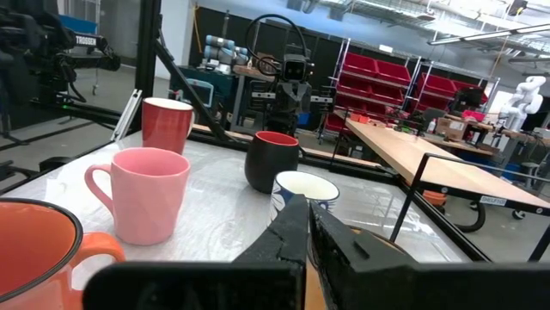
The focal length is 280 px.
the pink mug near [142, 189] grasp width: 11.6 centimetres
the pink mug near [142, 189] z distance from camera: 30.3 centimetres
3D distance between the pink mug near [142, 189] and the orange mug near [46, 245]: 10.2 centimetres
